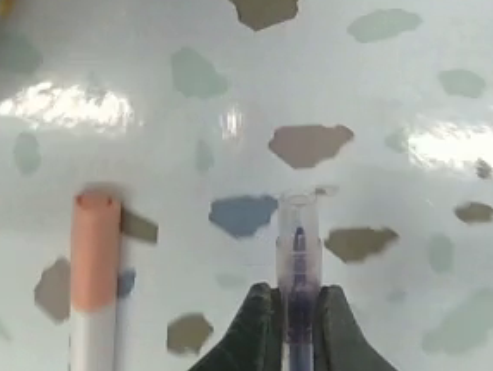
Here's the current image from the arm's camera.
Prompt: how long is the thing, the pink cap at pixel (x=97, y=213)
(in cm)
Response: 3

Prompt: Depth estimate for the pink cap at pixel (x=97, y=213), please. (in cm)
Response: 18

